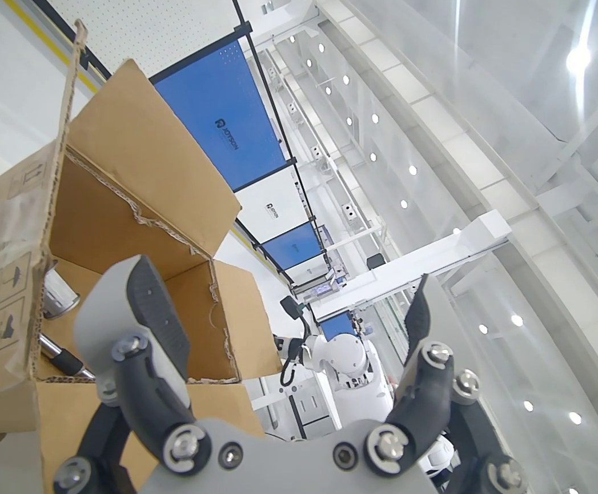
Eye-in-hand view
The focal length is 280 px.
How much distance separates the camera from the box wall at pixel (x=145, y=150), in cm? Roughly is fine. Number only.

34

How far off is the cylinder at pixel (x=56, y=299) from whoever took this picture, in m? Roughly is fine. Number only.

0.30

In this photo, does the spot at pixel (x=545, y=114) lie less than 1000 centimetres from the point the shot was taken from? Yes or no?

Yes

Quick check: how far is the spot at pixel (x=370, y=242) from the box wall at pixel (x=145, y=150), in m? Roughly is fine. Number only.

7.56

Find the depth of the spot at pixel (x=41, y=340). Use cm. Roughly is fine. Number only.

28

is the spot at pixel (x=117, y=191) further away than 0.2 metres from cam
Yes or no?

Yes

